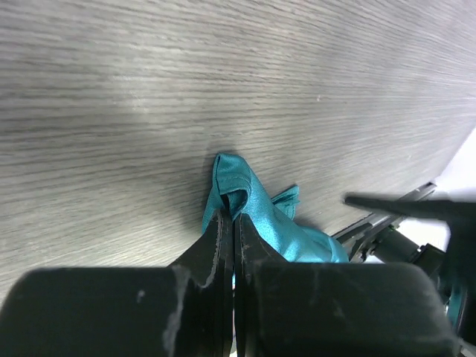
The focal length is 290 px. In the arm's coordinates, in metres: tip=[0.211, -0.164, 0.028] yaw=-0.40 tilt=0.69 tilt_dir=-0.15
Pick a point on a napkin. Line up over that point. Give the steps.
Napkin: pixel (264, 219)
Going straight down, the gripper lands at: (210, 195)
Error right in the image ≈ 0.022 m
Error up in the image ≈ -0.017 m
Image right, in the arm's axes = (cos(yaw), sin(yaw)) = (cos(-0.40), sin(-0.40)) = (0.921, -0.389)
Image up, in the arm's axes = (-sin(yaw), cos(yaw)) = (0.389, 0.921)
Move = error right × image right + error up × image up = 0.022 × (0.921, -0.389) + (-0.017) × (0.389, 0.921) = (0.014, -0.024) m
Goal = tip + move = (0.211, -0.164) + (0.014, -0.024) = (0.225, -0.188) m
Length of the move = √(0.014² + (-0.024)²) = 0.028 m
Lined up before the move (within 0.02 m)? 0.028 ≥ 0.02, so no
